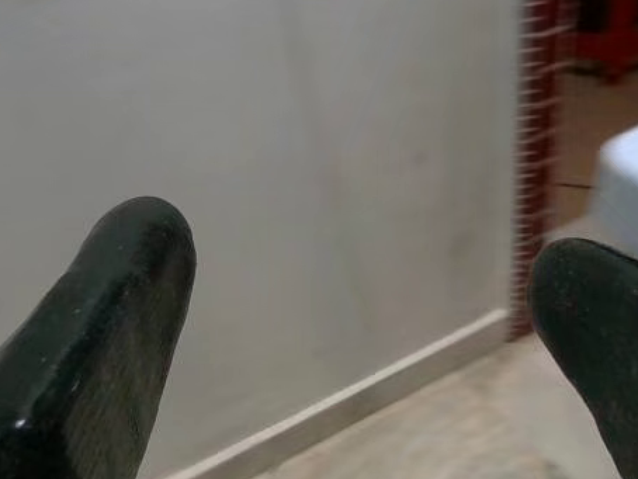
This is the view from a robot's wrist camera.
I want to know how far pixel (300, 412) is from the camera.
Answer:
It's 96.1 centimetres away.
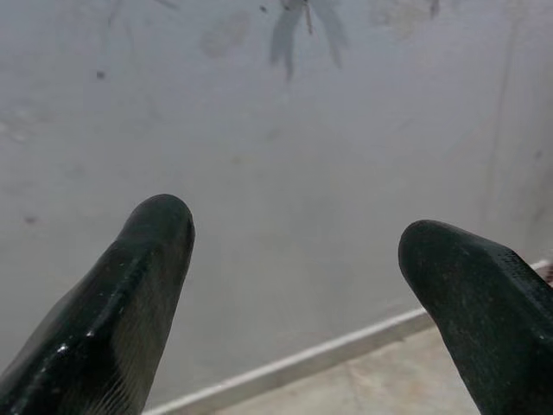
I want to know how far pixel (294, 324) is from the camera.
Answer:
It's 84.1 centimetres away.
